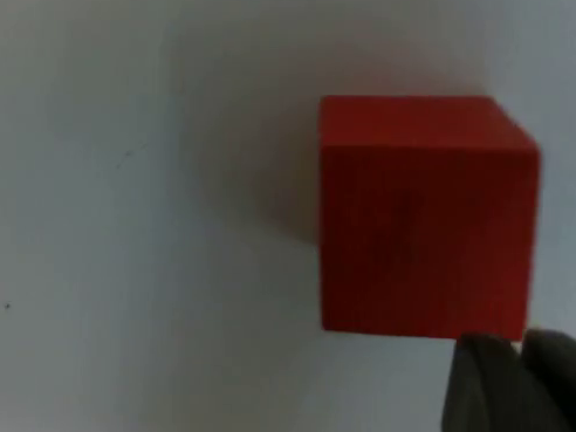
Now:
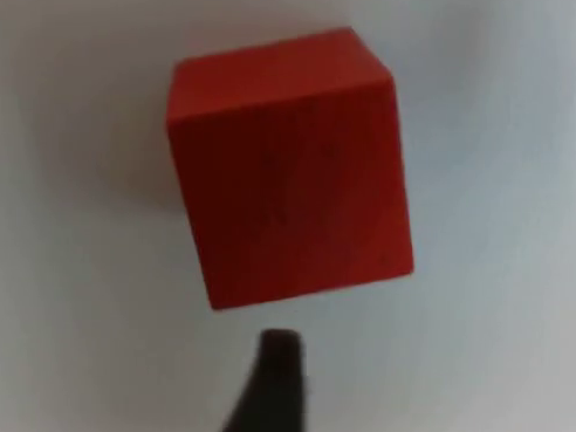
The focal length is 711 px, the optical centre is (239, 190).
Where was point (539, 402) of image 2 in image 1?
out of view
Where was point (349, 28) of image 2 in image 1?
[491, 98]
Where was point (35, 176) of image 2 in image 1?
[166, 172]
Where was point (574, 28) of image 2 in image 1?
out of view
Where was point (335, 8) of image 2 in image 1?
[481, 77]
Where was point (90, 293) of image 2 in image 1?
[185, 292]
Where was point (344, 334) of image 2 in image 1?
[416, 391]
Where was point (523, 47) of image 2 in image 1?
out of view
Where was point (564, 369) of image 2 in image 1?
out of view
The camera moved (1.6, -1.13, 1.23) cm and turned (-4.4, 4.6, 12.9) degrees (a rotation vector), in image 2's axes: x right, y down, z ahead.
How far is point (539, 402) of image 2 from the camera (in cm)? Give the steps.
Same point in image 1: out of view, so can't triangulate
Depth ≈ 24.3 cm
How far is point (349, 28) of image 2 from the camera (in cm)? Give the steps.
Same point in image 1: (491, 98)
Lens distortion: small
Without the rotation = (491, 98) rotated by (4.4, -4.6, -12.9) degrees = (400, -2)
Shift in x = 400 − 349 = 51 px
Pixels from centre = 400 − 239 = 161 px
Depth = (focal length × move right − pixels from centre × move ahead) ÷ shift = (711 × 1.6 − 161 × 1.23) ÷ 51 = (1137.6 − 198.03) ÷ 51 = 939.57 ÷ 51 = 18.4 cm
